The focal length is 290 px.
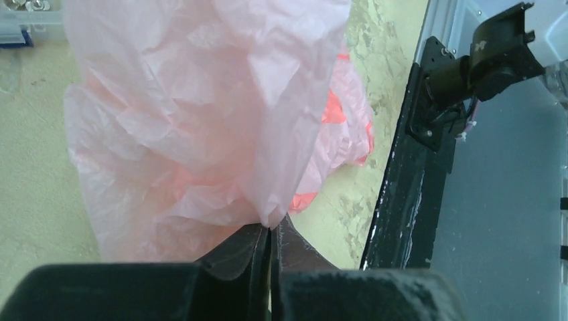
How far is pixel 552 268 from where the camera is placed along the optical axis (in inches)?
22.40

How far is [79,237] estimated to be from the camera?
0.21m

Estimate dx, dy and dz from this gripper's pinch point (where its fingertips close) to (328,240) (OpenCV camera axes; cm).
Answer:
(5.3, 6.4, 17.8)

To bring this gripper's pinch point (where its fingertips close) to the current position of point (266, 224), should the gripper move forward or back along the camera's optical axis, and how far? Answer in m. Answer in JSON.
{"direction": "back", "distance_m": 0.041}

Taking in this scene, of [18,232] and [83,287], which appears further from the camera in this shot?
[18,232]

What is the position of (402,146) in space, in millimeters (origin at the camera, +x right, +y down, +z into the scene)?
(164, -23, 412)

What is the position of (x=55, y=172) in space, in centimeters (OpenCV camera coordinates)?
(-17.5, 0.7, 21.4)

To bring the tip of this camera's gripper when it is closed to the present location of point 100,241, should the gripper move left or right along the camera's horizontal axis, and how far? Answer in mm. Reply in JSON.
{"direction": "left", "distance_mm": 123}

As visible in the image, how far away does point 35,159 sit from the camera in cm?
21.0

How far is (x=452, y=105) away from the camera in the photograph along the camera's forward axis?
436 millimetres

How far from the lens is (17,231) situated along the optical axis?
0.20m

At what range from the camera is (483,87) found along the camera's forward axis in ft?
1.19

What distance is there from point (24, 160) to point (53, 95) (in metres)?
0.05

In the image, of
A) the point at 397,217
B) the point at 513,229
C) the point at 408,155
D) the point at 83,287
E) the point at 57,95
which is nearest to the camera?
the point at 83,287

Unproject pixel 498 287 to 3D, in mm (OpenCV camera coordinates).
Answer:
(343, 204, 465)

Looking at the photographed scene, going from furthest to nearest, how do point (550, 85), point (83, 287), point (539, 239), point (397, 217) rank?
point (550, 85) → point (539, 239) → point (397, 217) → point (83, 287)

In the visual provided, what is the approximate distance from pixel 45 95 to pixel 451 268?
50.9 centimetres

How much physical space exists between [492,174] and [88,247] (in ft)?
1.99

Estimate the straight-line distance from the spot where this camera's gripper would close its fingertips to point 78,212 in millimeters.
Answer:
168

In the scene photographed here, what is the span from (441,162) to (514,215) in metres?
0.23

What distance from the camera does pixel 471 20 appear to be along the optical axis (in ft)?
1.90

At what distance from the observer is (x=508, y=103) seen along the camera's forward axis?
597mm

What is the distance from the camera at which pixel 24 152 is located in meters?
0.21

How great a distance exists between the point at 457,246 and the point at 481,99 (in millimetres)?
216

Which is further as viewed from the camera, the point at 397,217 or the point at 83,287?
the point at 397,217

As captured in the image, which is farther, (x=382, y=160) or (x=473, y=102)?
(x=473, y=102)

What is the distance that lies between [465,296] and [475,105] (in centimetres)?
31.1
